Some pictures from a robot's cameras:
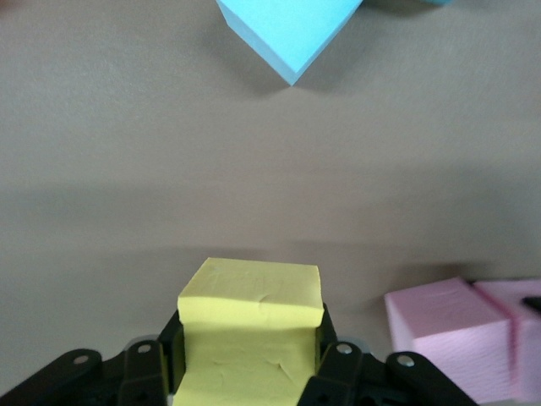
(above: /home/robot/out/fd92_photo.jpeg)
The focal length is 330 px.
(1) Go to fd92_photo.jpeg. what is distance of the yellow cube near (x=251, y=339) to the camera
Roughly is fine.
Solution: 137 millimeters
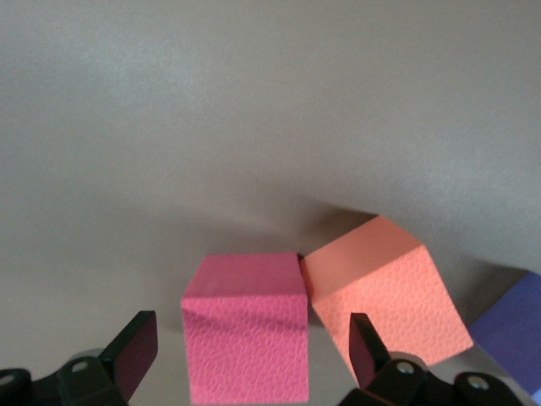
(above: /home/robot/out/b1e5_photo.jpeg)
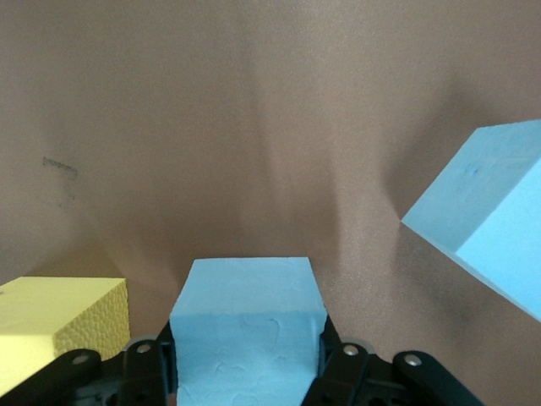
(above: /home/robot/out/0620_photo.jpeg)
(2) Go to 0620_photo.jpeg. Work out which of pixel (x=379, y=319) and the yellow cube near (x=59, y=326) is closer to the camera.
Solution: The yellow cube near (x=59, y=326)
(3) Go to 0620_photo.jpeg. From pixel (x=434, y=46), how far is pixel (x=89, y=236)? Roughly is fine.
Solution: 207 millimeters
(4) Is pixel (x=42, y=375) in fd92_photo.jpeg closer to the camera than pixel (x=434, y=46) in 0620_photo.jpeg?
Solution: Yes
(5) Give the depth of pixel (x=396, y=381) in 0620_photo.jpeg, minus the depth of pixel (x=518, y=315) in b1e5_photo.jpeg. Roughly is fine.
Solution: -99 millimeters
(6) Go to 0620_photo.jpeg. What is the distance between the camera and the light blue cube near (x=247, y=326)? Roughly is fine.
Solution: 124 millimeters
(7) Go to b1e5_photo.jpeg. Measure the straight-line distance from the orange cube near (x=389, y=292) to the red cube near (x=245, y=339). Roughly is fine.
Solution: 72 millimeters
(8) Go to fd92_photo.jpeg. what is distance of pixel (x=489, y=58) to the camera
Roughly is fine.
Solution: 228 millimeters
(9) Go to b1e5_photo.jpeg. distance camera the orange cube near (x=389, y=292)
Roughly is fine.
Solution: 153 millimeters
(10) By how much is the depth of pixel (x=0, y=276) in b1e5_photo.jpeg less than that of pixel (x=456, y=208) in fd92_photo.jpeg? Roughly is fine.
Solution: 36 millimeters
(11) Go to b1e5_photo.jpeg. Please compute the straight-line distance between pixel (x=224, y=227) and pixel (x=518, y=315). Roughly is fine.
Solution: 192 millimeters
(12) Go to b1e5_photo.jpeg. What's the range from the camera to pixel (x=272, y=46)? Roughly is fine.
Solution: 189 millimeters
